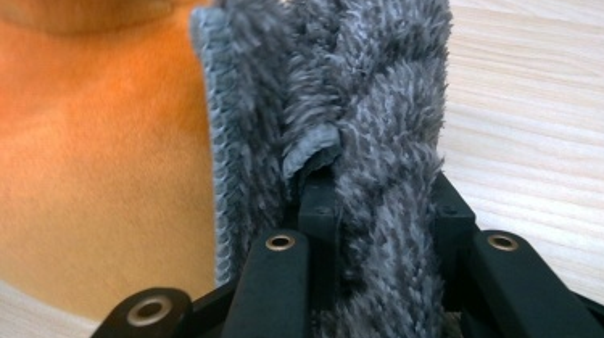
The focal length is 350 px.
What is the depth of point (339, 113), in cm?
8.8
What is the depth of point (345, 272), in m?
0.079
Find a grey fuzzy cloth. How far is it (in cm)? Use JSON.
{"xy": [322, 63], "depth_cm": 9.1}
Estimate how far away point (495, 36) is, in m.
0.255
